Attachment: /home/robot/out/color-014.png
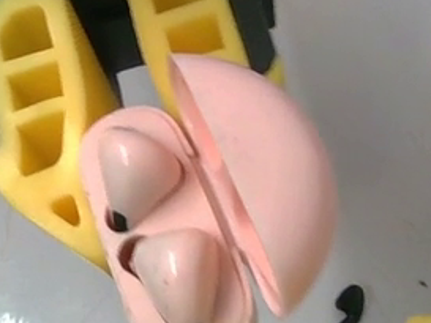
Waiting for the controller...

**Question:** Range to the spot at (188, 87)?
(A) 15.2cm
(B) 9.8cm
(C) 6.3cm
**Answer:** B

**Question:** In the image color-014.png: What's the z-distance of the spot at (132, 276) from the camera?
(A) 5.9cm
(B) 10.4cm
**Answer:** B

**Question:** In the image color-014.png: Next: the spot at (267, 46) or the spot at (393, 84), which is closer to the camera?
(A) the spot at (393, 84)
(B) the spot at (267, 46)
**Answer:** B

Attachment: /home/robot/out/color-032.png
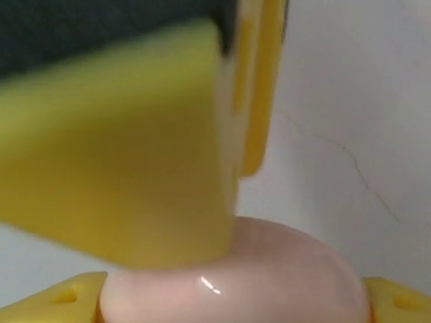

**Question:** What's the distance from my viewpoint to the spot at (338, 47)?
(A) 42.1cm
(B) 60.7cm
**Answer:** A

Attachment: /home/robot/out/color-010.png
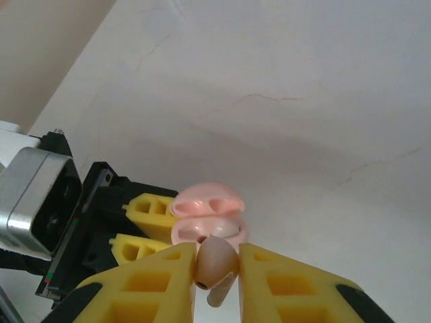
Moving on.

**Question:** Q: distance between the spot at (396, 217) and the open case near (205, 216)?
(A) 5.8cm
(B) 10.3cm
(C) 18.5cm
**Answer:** C

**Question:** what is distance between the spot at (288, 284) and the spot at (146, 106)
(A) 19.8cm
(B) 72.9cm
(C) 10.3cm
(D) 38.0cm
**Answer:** D

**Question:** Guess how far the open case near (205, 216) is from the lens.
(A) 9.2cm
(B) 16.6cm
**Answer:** B

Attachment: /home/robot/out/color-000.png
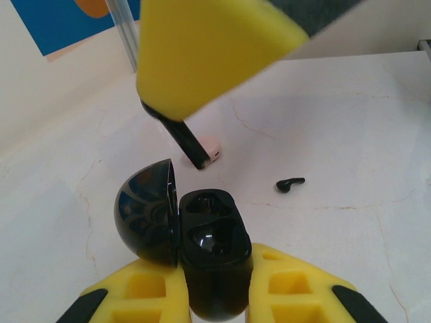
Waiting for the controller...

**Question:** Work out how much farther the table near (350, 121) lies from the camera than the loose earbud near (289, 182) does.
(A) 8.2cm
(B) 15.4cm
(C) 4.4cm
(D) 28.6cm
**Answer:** A

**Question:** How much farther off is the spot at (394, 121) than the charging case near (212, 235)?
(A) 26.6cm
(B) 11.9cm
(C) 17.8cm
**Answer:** A

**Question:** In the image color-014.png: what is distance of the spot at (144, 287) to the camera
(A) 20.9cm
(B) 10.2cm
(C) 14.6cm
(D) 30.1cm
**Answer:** B

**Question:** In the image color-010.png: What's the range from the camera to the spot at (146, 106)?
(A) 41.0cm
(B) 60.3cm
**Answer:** A

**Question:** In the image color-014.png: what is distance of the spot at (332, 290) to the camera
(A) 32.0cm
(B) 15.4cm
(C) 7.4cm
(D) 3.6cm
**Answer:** A

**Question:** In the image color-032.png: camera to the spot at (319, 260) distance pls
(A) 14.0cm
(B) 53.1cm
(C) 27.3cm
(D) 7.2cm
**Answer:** D

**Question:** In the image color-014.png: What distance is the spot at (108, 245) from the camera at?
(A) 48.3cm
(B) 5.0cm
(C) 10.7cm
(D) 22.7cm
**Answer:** C

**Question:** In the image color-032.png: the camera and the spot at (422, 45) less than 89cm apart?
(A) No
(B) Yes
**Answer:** B

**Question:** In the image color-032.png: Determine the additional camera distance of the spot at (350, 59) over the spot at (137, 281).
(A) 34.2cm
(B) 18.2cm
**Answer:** A

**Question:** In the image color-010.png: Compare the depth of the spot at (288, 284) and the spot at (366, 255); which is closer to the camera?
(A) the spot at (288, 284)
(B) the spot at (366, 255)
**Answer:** A

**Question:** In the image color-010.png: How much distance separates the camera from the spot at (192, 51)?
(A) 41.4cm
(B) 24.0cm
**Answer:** A

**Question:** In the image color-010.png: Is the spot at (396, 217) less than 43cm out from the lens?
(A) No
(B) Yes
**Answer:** B

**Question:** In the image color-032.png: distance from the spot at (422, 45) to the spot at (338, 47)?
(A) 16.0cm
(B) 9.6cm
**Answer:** B

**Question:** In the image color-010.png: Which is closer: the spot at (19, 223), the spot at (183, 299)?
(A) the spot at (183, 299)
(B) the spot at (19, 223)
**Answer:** A

